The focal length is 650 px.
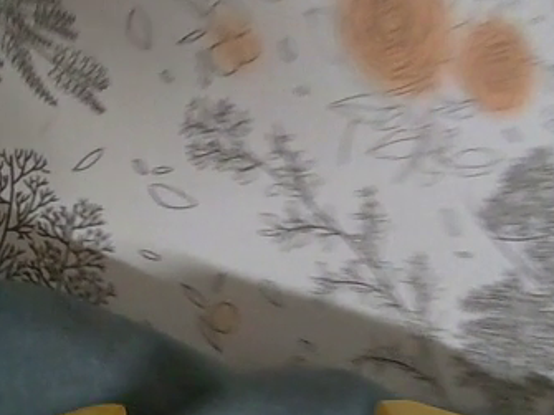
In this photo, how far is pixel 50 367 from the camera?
0.405 feet

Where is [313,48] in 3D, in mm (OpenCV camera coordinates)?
(9, -41, 167)

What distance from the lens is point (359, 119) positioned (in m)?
0.17

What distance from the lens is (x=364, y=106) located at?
0.578ft

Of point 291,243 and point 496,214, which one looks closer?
point 291,243

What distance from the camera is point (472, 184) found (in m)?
0.20

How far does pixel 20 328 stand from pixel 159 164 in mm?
47

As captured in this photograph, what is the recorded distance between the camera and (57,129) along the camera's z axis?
13.4cm

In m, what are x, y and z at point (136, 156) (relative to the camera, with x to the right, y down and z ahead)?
(-0.032, -0.012, 0.144)

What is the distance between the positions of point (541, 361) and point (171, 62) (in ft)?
0.51

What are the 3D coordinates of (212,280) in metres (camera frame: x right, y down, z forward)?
(-0.016, 0.017, 0.154)

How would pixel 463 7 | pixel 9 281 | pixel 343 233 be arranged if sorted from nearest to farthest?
pixel 9 281 → pixel 343 233 → pixel 463 7

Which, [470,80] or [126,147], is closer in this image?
[126,147]

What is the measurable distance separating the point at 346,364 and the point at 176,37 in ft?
0.32

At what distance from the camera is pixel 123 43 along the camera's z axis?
14.1cm

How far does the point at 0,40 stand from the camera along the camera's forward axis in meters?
0.13

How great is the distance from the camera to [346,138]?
0.568ft

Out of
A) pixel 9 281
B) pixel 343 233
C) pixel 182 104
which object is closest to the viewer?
pixel 9 281

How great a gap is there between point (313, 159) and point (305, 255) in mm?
25

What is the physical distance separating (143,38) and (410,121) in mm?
81

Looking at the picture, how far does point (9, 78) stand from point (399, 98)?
0.10 m

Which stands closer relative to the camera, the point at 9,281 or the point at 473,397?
the point at 9,281

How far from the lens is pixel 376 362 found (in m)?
0.18
